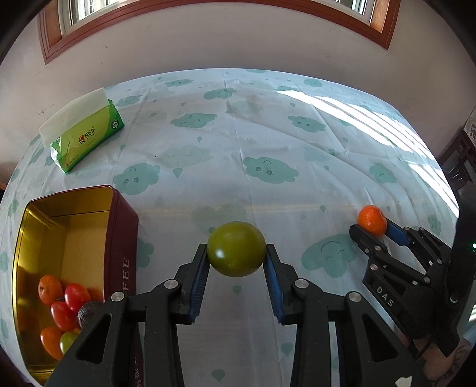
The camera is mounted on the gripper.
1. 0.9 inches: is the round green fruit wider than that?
yes
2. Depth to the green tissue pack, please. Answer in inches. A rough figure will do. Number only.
8
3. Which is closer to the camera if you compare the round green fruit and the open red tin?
round green fruit
